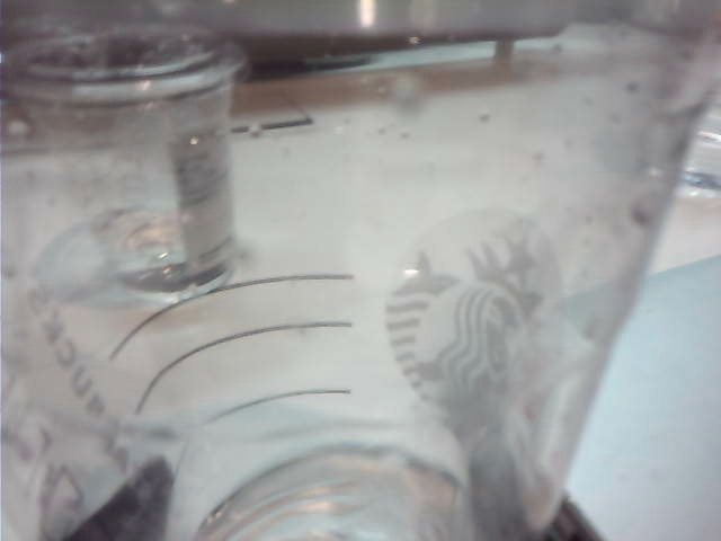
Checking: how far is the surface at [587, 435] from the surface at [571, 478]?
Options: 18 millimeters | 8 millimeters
18 millimeters
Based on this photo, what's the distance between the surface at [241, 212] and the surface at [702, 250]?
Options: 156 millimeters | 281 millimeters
281 millimeters
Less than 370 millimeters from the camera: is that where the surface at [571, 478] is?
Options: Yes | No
Yes
